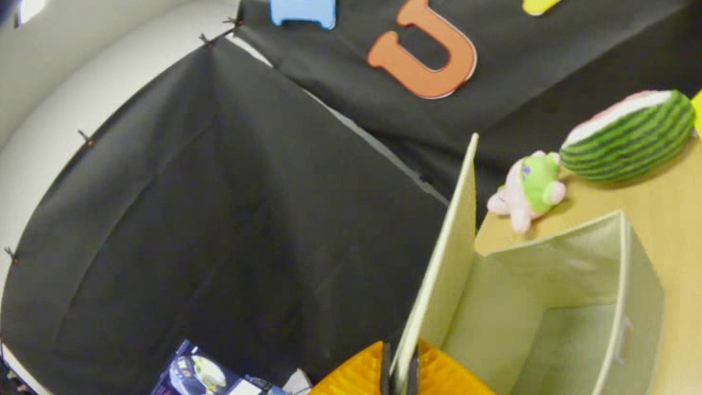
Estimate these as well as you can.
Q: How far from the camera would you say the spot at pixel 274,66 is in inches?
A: 43.5 inches.
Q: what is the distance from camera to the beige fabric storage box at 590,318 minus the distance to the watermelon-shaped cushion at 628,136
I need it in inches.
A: -2.0 inches.
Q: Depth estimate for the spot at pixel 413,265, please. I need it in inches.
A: 43.6 inches.
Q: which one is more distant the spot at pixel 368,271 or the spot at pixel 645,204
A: The spot at pixel 368,271.
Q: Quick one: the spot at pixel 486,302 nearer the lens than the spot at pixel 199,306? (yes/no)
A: Yes.
